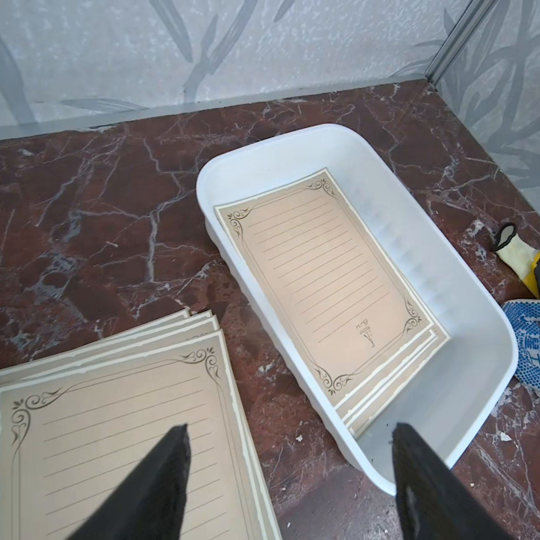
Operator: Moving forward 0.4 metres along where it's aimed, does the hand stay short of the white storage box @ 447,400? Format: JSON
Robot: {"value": false}
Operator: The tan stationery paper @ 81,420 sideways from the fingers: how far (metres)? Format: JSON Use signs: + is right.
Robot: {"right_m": -0.175}
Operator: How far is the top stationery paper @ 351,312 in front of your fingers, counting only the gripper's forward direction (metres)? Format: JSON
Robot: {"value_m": 0.246}
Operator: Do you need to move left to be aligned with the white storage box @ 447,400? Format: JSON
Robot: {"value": false}
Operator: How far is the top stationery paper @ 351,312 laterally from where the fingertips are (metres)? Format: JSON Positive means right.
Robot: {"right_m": 0.074}
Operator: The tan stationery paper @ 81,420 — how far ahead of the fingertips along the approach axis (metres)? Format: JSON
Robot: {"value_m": 0.109}
